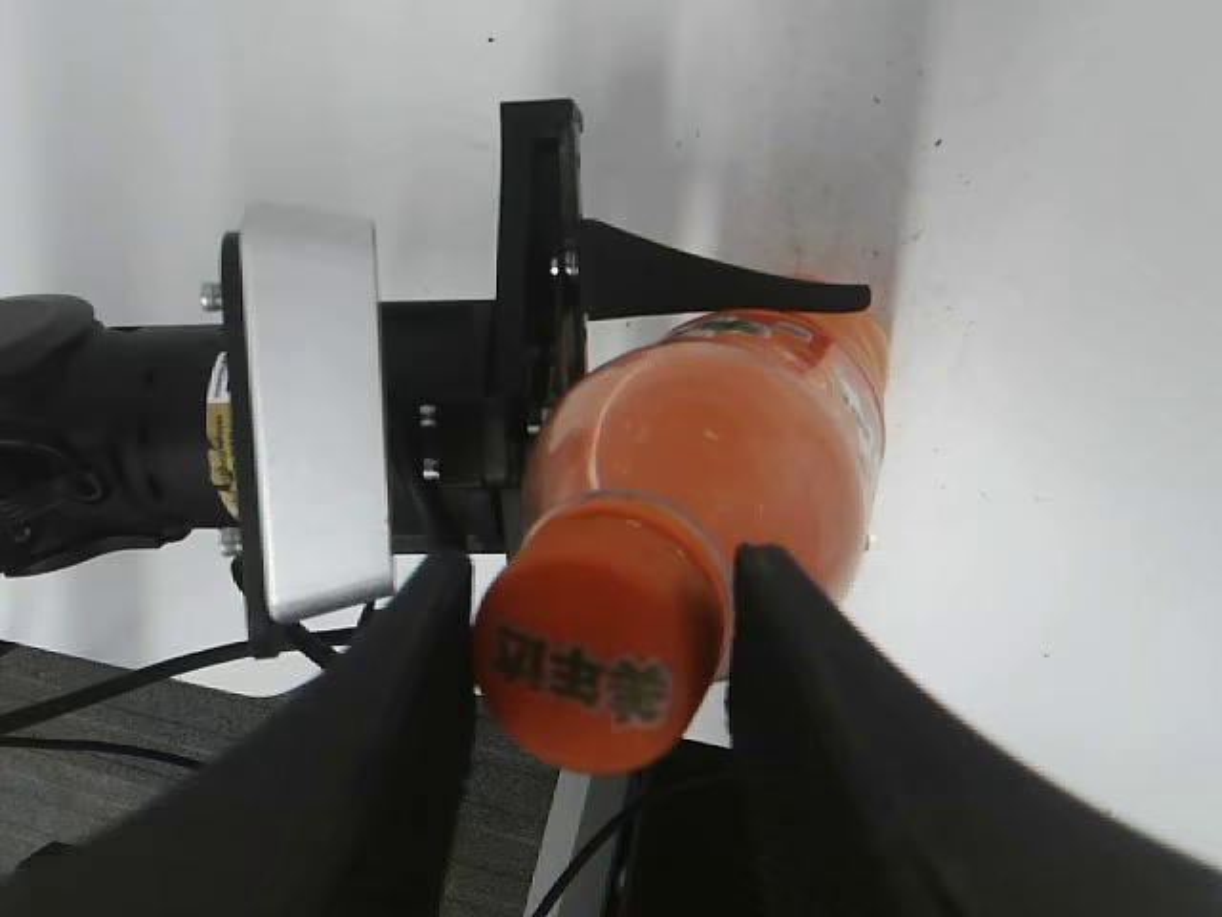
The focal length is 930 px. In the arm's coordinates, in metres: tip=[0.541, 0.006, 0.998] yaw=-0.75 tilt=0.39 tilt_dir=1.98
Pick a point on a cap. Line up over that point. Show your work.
Cap: at (602, 660)
Where the gripper would land: (606, 620)
Offset right in the image ~ 0.005 m
Offset up in the image ~ 0.003 m
Image right, in the arm's axes = (cos(yaw), sin(yaw)) = (cos(-0.75), sin(-0.75)) = (0.732, -0.682)
Image up, in the arm's axes = (-sin(yaw), cos(yaw)) = (0.682, 0.732)
Move = offset right * image right + offset up * image up = 0.005 * (0.732, -0.682) + 0.003 * (0.682, 0.732) = (0.006, -0.001) m
Target = tip + move = (0.541, 0.006) + (0.006, -0.001) = (0.547, 0.005) m
Distance to move = sqrt(0.006**2 + (-0.001)**2) = 0.006 m
Lined up before the move (within 0.02 m)? 0.006 < 0.02, so yes
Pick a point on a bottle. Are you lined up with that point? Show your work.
Bottle: at (745, 423)
Where the gripper would land: (606, 620)
Offset right in the image ~ 0.011 m
Offset up in the image ~ 0.019 m
Image right, in the arm's axes = (cos(yaw), sin(yaw)) = (cos(-0.75), sin(-0.75)) = (0.732, -0.682)
Image up, in the arm's axes = (-sin(yaw), cos(yaw)) = (0.682, 0.732)
Move = offset right * image right + offset up * image up = 0.011 * (0.732, -0.682) + 0.019 * (0.682, 0.732) = (0.021, 0.006) m
Target = tip + move = (0.541, 0.006) + (0.021, 0.006) = (0.562, 0.012) m
Distance to move = sqrt(0.021**2 + 0.006**2) = 0.022 m
Lined up (within 0.02 m)? 0.022 >= 0.02, so no
